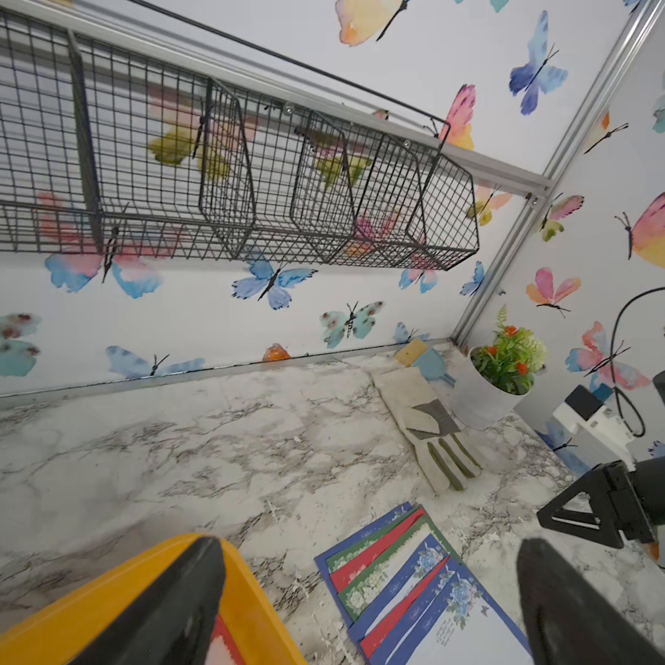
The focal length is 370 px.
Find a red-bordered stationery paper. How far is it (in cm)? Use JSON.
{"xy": [345, 575], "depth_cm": 45.2}
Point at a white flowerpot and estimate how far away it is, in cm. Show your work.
Pixel: (479, 401)
Opposite edges: (456, 381), (505, 415)
Size in the image = sqrt((505 - 456)**2 + (415 - 381)**2) = 60 px
Actual size ~ 10.7 cm
Depth = focal length * actual size / size in the image = 370 * 10.7 / 60 = 66.0 cm
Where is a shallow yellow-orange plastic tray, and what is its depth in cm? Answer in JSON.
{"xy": [48, 638], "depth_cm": 29.1}
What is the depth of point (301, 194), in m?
0.496
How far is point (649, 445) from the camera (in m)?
0.702
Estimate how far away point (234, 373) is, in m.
0.628
